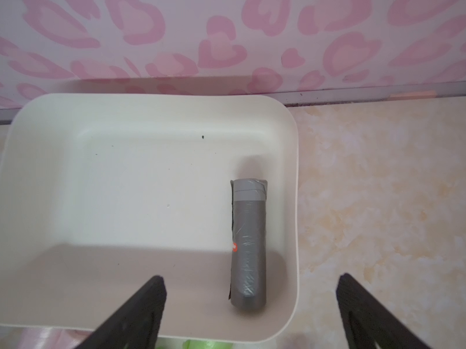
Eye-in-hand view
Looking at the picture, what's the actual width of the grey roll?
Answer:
4.0cm.
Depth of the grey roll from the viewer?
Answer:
24.4cm.
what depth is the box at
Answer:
26.5cm.
